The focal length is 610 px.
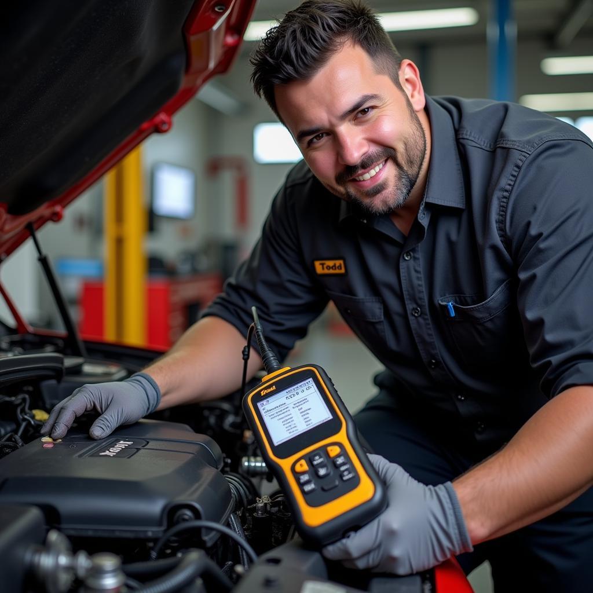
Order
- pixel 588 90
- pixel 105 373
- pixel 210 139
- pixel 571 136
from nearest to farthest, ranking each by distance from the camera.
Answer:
1. pixel 571 136
2. pixel 105 373
3. pixel 588 90
4. pixel 210 139

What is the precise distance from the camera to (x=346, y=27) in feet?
3.60

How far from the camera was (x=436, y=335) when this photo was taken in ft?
3.83

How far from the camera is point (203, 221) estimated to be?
9812 millimetres

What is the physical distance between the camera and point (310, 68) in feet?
3.44

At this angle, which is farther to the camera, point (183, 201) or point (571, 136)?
point (183, 201)

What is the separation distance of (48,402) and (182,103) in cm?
72

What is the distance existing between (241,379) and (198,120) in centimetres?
859

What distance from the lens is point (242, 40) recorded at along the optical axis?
1.31 meters

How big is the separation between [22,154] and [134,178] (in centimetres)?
351

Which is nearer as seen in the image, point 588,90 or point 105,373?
point 105,373

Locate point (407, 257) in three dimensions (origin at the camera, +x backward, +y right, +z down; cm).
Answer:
(-117, 21, -7)

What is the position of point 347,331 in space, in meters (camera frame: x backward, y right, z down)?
(-7.47, 0.62, 0.43)

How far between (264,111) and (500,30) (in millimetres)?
5570

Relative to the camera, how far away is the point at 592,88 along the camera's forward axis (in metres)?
8.08

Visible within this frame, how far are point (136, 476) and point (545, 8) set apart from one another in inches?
303

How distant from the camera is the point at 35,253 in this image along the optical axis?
179 inches

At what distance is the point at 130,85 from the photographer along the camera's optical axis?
115 centimetres

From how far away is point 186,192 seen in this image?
8.58 m

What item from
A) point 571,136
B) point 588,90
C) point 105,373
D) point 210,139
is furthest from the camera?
point 210,139

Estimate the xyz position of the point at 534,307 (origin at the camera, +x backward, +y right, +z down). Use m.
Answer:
(-0.93, 0.36, 0.02)

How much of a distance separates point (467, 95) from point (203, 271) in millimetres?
4345

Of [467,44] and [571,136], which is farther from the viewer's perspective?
[467,44]
